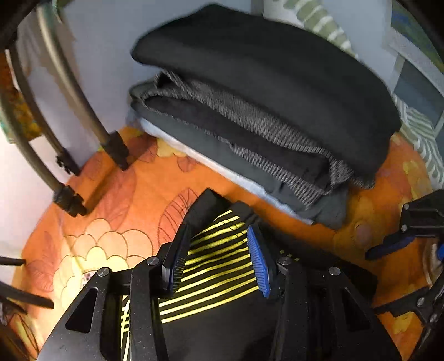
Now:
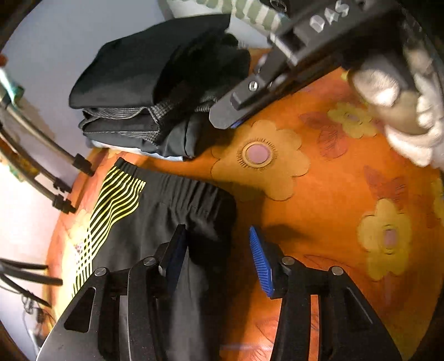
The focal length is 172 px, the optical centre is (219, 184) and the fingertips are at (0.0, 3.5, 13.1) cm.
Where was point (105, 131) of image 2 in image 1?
[191, 125]
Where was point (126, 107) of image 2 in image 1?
[295, 129]
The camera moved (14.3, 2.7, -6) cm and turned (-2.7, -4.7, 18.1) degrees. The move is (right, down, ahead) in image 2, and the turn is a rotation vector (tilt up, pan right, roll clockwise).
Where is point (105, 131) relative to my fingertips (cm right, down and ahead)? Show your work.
In image 1: (191, 125)
Lens distortion: too large to triangulate
Estimated depth ≈ 20.7 cm
Right of the camera ≈ -17.2 cm
Down from the camera ≈ -8.0 cm
Offset = (right, down, depth) - fingertips = (-17.2, -8.0, 20.7) - (0.0, 3.5, 13.1) = (-17.2, -11.5, 7.6) cm
Would closing now pinch that exact spot? no
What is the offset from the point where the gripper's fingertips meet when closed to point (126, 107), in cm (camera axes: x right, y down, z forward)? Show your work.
In image 1: (295, 129)
Lens distortion: too large to triangulate
Estimated depth ≈ 14.9 cm
Right of the camera ≈ -9.9 cm
Down from the camera ≈ -8.2 cm
Offset = (right, down, depth) - fingertips = (-9.9, -8.2, 14.9) - (0.0, 3.5, 13.1) = (-9.9, -11.7, 1.8) cm
Would closing now pinch that exact spot? no
